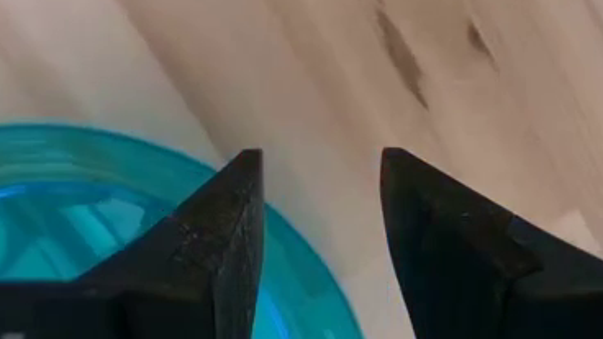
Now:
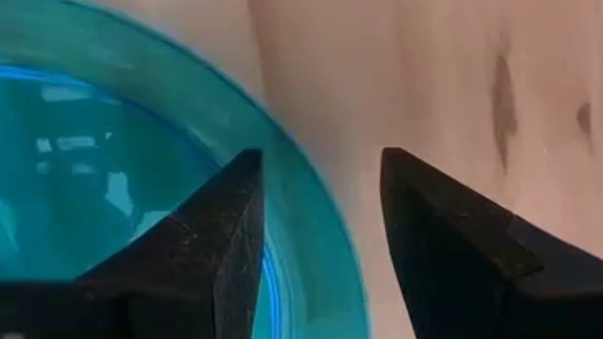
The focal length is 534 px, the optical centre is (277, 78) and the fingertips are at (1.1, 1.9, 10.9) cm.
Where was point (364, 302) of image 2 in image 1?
[334, 277]
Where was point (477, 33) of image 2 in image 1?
[352, 0]
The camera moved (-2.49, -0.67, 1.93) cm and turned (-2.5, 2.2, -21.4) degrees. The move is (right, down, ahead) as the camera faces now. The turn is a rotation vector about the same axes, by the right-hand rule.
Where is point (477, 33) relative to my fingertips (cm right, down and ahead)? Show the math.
Match in image 1: (352, 0)
Lens distortion: small
With the camera's turn undone = (352, 0) rotated by (2.5, -2.2, 21.4) degrees = (360, 6)
Disparity in x = 360 − 477 = -117 px
Pixels from centre = 360 − 277 = 83 px
Depth = (focal length × move right − pixels from centre × move ahead) ÷ disparity = (534 × (-2.49) − 83 × 1.93) ÷ (-117) = (-1329.66 − 160.19) ÷ (-117) = -1489.85 ÷ (-117) = 12.7 cm
Right of the camera = (x − centre x) × depth ÷ focal length = (477 − 277) × 12.7 ÷ 534 = 4.8 cm
Down from the camera = (y − centre y) × depth ÷ focal length = (33 − 78) × 12.7 ÷ 534 = -1.1 cm
From the fingertips = (right, down, depth) − fingertips = (4.8, -1.1, 12.7) − (1.1, 1.9, 10.9) = (3.7, -3.0, 1.8) cm
Is that point where the fingertips would close? no
